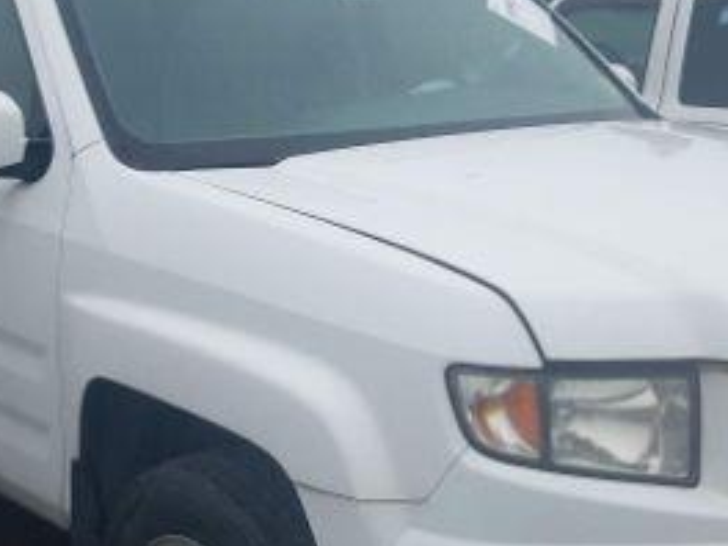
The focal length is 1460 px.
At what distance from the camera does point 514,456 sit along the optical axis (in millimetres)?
2511

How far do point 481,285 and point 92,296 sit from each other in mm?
1009

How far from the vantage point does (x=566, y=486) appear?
2.49m

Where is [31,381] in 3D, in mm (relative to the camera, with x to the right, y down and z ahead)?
(-786, 258, 3434)

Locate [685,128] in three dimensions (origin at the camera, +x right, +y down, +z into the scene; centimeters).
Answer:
(89, -40, 414)

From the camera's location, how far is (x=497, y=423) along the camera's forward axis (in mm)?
2524

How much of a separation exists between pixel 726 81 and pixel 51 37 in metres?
4.15

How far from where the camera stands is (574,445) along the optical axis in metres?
2.54

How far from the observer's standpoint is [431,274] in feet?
8.51

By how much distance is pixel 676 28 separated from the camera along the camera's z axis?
23.2 feet

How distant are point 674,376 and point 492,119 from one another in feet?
4.70

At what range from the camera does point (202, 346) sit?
9.41 ft

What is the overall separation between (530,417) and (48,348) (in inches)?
51.3

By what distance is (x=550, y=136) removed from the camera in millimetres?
3731

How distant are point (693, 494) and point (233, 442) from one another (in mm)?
949

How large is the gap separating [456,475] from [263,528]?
1.59ft

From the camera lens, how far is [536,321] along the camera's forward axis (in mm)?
2506

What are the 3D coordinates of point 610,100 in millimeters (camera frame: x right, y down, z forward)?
(707, -490, 4256)
